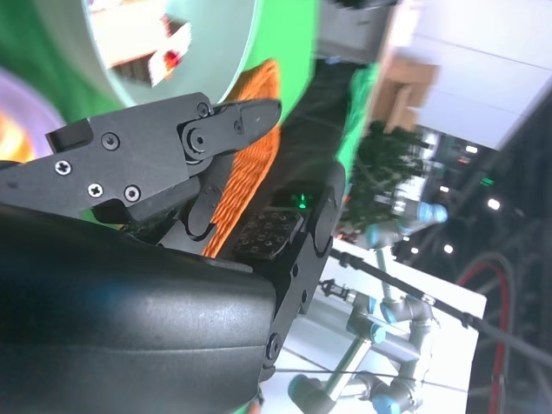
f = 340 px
The camera sees the spot at pixel [276, 136] at a depth of 0.54 m.
When the spot at pixel [32, 146] and the spot at pixel [227, 129] are compared by distance to the camera, the closer is the spot at pixel [227, 129].
The distance between the camera and the spot at pixel [438, 54] comes out to 2.17 m.
